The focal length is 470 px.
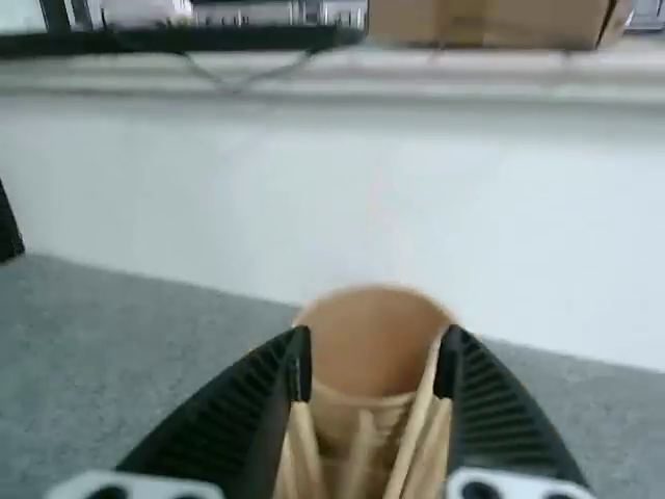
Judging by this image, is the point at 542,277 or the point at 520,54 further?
the point at 542,277

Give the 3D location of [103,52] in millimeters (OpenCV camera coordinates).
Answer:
(-233, -191, 454)

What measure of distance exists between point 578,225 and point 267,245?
31.2cm

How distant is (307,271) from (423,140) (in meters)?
0.20

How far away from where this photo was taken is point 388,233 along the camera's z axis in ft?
1.53

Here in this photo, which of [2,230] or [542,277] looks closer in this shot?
[542,277]

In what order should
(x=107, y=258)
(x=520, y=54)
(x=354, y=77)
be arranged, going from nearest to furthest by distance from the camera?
(x=520, y=54) < (x=354, y=77) < (x=107, y=258)

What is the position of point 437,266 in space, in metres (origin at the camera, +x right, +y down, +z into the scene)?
(0.092, 0.016, 0.460)

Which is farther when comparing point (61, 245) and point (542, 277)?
point (61, 245)

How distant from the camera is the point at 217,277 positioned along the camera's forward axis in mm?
570

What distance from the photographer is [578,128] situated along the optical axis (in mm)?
366

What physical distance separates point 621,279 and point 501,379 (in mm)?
362

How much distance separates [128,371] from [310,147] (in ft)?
0.89

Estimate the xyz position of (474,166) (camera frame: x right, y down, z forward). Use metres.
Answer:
(0.113, -0.072, 0.408)

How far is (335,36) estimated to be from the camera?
0.39 m

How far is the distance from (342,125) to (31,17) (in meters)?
0.44

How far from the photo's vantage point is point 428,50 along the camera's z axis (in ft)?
1.22

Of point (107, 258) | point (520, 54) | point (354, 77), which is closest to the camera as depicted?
point (520, 54)

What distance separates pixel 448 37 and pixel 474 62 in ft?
0.10

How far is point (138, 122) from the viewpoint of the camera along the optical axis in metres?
0.51

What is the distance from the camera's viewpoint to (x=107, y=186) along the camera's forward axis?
568mm

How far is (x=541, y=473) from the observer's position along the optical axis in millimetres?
77

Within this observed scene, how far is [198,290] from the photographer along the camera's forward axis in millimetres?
557
